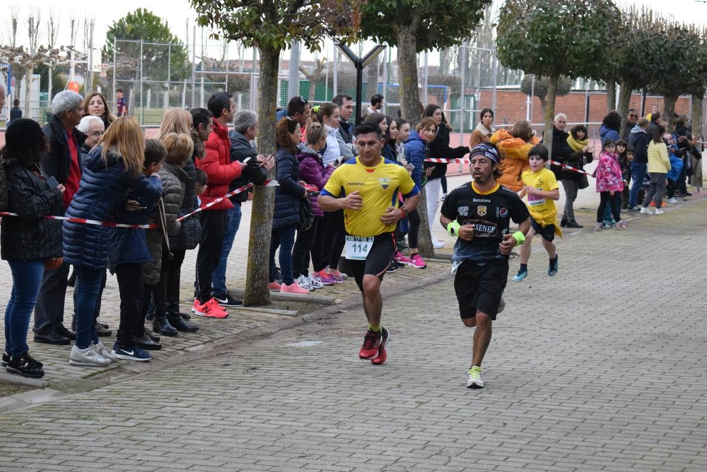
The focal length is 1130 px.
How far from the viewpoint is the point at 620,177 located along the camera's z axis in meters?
19.6

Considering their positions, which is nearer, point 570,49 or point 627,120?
point 570,49

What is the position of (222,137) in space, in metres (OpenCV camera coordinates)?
(-1.24, -0.93, 10.69)

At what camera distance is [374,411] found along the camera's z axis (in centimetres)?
722

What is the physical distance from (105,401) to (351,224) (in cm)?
242

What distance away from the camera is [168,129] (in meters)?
9.54

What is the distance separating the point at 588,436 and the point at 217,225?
4864 mm

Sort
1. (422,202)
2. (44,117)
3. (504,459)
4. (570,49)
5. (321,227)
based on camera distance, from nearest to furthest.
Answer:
(504,459) → (321,227) → (422,202) → (570,49) → (44,117)

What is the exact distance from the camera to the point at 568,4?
70.9 feet

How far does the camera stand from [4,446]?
20.7 feet

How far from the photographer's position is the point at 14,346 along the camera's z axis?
7.88 metres

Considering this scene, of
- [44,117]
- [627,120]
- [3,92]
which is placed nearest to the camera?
[3,92]

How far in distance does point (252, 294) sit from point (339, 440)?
194 inches

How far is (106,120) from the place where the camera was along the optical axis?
10.2 m

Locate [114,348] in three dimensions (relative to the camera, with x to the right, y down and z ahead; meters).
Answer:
(-1.85, 0.87, 8.73)

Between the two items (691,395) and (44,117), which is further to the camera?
(44,117)

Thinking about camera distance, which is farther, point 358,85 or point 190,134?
point 358,85

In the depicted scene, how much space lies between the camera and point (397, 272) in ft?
46.5

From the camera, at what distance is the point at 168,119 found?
31.4ft

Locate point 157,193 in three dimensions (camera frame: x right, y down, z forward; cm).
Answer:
(-146, -32, 841)

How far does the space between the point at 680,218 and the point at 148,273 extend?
15.8 meters

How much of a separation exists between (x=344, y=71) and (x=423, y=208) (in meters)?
16.3

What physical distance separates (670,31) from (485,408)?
23501 mm
